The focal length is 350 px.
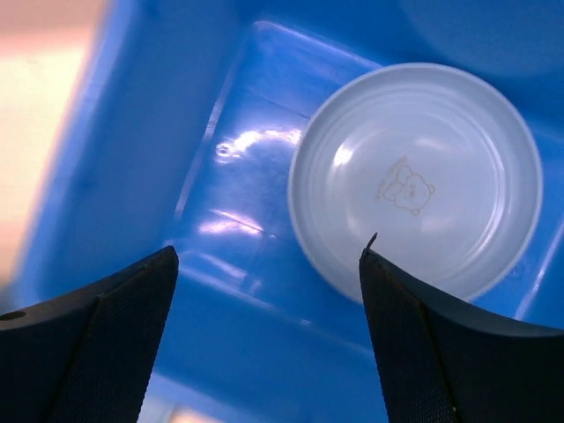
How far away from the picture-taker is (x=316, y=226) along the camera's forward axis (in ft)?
0.976

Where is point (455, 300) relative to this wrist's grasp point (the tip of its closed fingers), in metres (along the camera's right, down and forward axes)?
(0.052, 0.006, -0.058)

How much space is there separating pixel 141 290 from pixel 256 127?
0.747ft

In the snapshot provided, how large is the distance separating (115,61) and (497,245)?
315mm

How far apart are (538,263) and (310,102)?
244 mm

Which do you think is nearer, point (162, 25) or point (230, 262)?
point (162, 25)

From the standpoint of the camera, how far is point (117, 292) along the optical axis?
0.313ft

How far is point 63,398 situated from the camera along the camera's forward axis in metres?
0.073

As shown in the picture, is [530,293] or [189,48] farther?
[530,293]

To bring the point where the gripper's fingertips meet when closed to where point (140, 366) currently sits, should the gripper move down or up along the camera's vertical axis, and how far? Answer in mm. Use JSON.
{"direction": "down", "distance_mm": 32}

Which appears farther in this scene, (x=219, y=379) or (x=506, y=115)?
(x=506, y=115)

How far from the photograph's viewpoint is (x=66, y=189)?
20.1cm

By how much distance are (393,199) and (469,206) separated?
6.4 centimetres

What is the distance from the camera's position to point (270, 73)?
1.012ft

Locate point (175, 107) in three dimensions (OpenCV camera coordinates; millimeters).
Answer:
(-82, -83, 264)

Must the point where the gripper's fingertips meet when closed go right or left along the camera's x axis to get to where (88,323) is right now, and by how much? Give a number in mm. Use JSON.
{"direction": "left", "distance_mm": 40}

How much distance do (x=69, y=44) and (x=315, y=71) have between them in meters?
0.237

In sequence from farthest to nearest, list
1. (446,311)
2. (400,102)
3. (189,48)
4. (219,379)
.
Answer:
(400,102), (189,48), (219,379), (446,311)

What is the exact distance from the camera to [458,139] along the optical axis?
0.946ft

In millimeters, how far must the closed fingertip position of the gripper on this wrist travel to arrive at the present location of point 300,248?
167

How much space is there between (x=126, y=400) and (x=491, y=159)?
0.308m

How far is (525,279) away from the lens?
0.299 metres

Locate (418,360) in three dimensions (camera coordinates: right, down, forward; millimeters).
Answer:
(34, 36, 85)

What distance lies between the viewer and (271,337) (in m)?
0.282

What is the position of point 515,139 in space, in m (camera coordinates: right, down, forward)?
(0.192, -0.063, 0.280)

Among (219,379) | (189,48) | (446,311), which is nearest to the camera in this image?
(446,311)

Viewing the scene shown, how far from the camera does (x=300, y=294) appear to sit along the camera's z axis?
0.316 m
